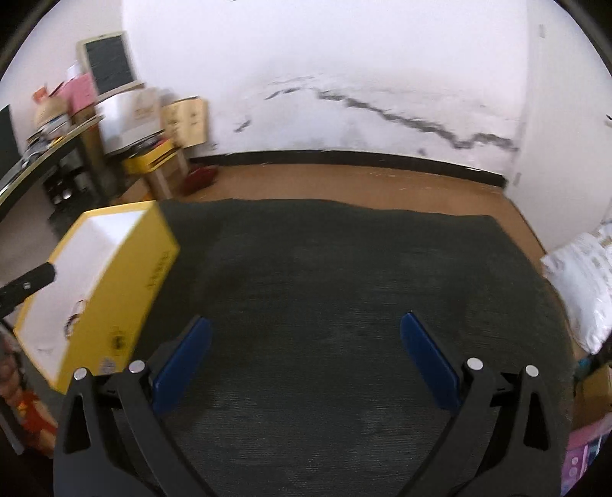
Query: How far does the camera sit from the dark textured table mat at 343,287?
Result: About 30.6 cm.
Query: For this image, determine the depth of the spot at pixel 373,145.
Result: About 138.5 cm.
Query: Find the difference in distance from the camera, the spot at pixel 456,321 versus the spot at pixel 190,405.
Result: About 5.5 cm.
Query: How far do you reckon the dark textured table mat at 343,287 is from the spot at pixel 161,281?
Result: About 28.3 cm.
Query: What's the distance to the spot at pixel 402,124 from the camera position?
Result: About 124.1 cm.
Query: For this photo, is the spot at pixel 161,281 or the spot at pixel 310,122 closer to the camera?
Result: The spot at pixel 161,281.
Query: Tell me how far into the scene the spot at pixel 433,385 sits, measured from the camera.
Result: About 7.2 cm.
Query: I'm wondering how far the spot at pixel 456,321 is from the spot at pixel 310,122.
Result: About 142.9 cm.
